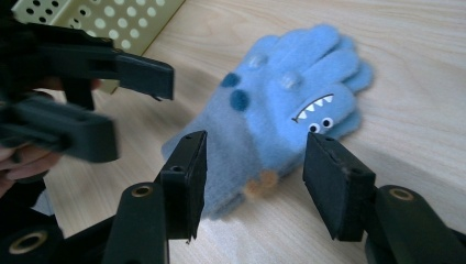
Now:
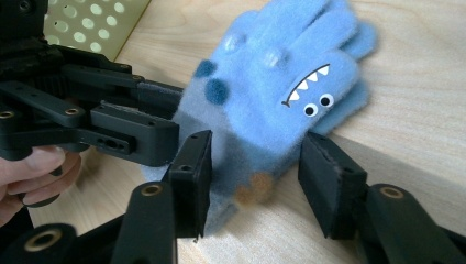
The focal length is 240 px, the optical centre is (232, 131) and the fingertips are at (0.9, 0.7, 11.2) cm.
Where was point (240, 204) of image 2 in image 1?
[248, 194]
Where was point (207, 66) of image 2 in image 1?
[233, 78]
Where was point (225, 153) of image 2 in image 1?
[240, 151]
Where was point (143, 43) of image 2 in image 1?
[169, 46]
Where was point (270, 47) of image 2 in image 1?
[288, 72]
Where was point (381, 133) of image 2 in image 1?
[366, 153]
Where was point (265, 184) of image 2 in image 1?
[272, 180]
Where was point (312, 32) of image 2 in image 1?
[323, 65]
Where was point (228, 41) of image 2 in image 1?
[252, 59]
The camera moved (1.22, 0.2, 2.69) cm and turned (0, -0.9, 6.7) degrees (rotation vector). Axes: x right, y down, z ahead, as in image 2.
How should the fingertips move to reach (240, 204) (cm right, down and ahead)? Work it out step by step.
Same point in image 1: (248, 194)
Lens distortion: small
With the camera's turn undone = (248, 194) rotated by (0, 0.9, -6.7) degrees = (259, 192)
Disparity in x = 259 - 240 = 19 px
Pixels from centre = 259 - 232 = 27 px
Depth = (focal length * move right - pixels from centre * move ahead) / disparity = (240 * 1.22 - 27 * 2.69) / 19 = (292.8 - 72.63) / 19 = 220.17 / 19 = 11.6 cm
Right of the camera = (x - centre x) * depth / focal length = (240 - 232) * 11.6 / 240 = 0.4 cm
Down from the camera = (y - centre y) * depth / focal length = (204 - 131) * 11.6 / 240 = 3.5 cm
Offset = (right, down, depth) - fingertips = (0.4, 3.5, 11.6) - (0.9, 0.7, 11.2) = (-0.5, 2.8, 0.4) cm
Would the fingertips close on that exact spot? no
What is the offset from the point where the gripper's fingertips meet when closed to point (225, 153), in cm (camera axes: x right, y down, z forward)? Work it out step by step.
Same point in image 1: (240, 151)
Lens distortion: small
With the camera's turn undone = (240, 151) rotated by (0, 0.9, -6.7) degrees = (246, 150)
Disparity in x = 246 - 225 = 21 px
Pixels from centre = 246 - 232 = 14 px
Depth = (focal length * move right - pixels from centre * move ahead) / disparity = (240 * 1.22 - 14 * 2.69) / 21 = (292.8 - 37.66) / 21 = 255.14 / 21 = 12.1 cm
Right of the camera = (x - centre x) * depth / focal length = (225 - 232) * 12.1 / 240 = -0.4 cm
Down from the camera = (y - centre y) * depth / focal length = (153 - 131) * 12.1 / 240 = 1.1 cm
Offset = (right, down, depth) - fingertips = (-0.4, 1.1, 12.1) - (0.9, 0.7, 11.2) = (-1.3, 0.4, 0.9) cm
Would the fingertips close on that exact spot? maybe
